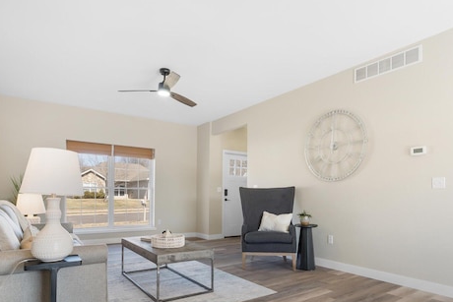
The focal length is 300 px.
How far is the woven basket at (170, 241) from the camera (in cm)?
299.0
